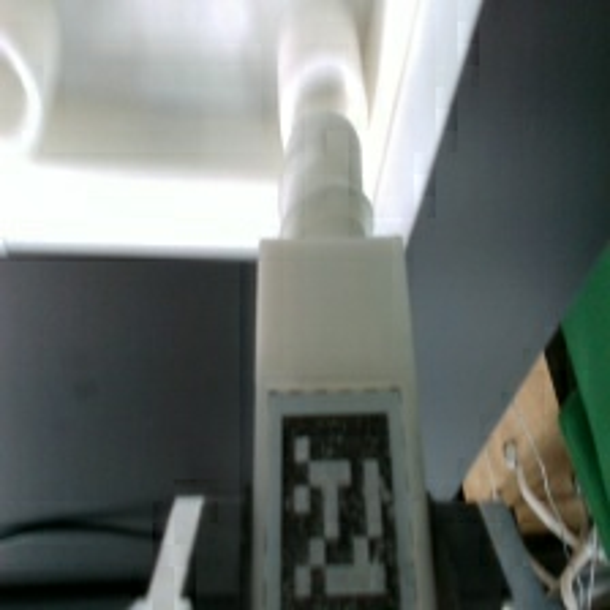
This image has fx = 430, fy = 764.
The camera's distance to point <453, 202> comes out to twenty-three centimetres.
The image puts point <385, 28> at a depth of seventeen centimetres.
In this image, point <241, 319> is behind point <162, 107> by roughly eight centimetres.
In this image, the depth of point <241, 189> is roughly eighteen centimetres.
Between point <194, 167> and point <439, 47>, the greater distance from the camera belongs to point <194, 167>.
